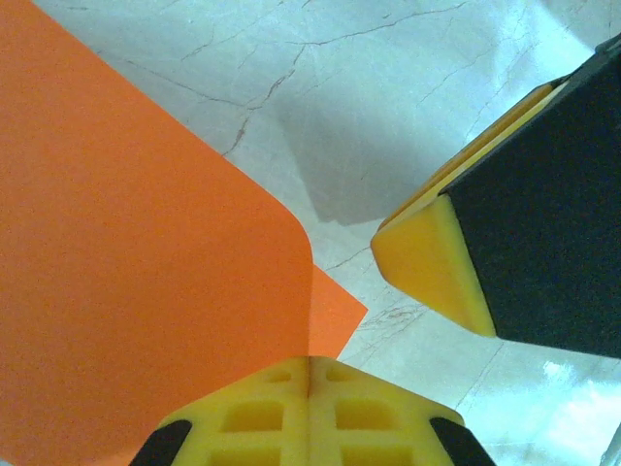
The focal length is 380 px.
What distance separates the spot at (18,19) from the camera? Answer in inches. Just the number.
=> 4.4
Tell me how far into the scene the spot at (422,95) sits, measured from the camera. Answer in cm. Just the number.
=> 16.7
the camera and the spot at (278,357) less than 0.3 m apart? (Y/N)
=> Y
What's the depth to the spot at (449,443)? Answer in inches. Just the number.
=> 2.2
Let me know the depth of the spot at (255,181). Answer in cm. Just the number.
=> 13.6
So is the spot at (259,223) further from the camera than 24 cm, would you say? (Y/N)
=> N
